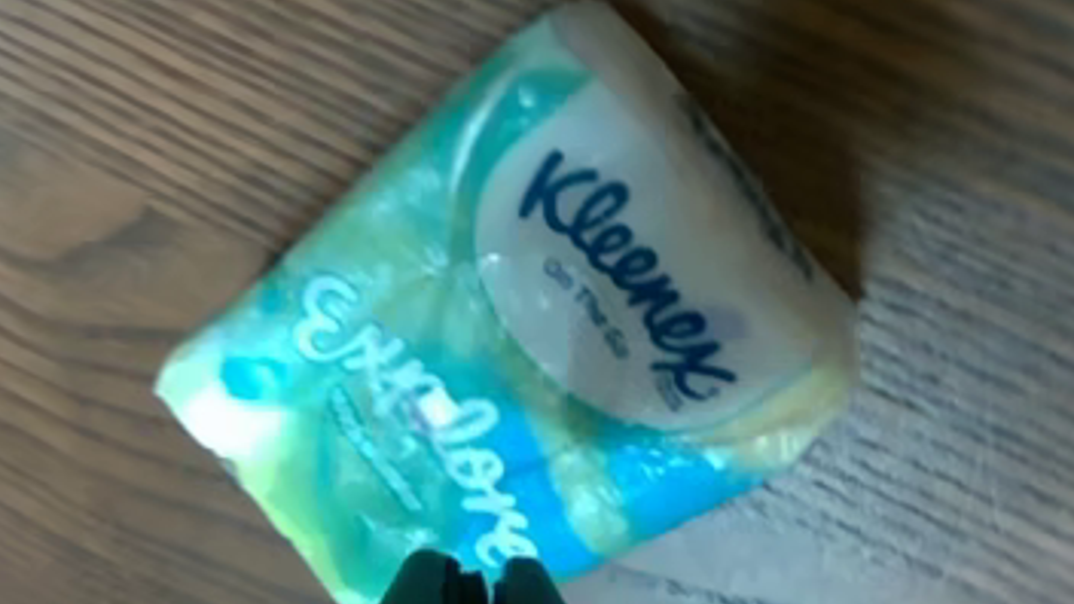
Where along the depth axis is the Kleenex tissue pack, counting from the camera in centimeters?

10.4

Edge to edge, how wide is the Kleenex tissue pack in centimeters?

5.1

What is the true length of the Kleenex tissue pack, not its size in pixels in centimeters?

7.2

